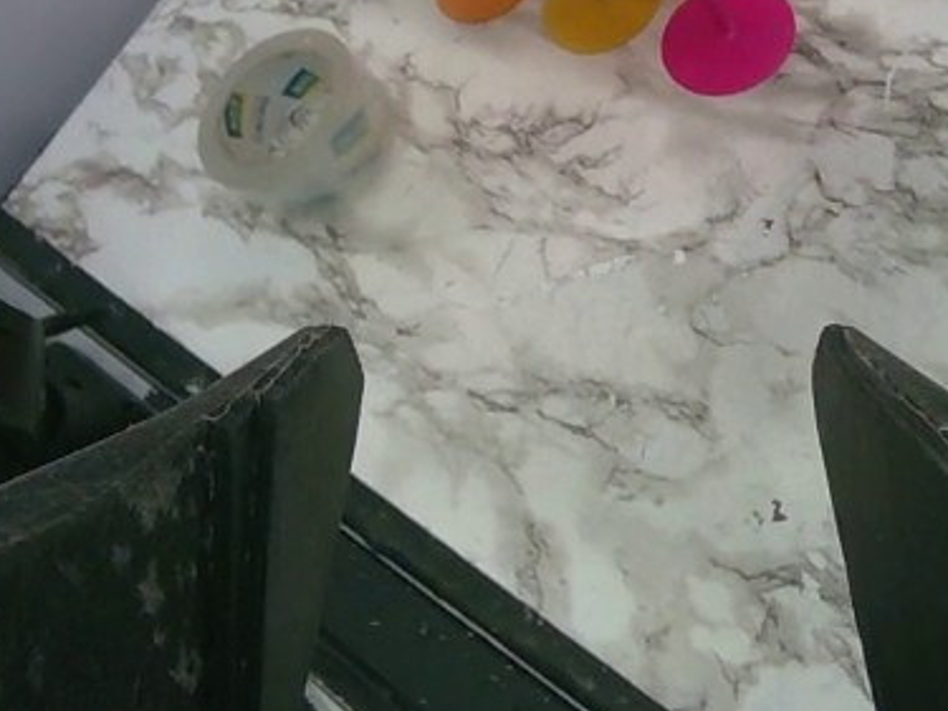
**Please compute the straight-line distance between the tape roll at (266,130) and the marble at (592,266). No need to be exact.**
roughly 10 inches

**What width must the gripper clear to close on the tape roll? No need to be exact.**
roughly 4 inches

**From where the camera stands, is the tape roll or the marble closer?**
the marble

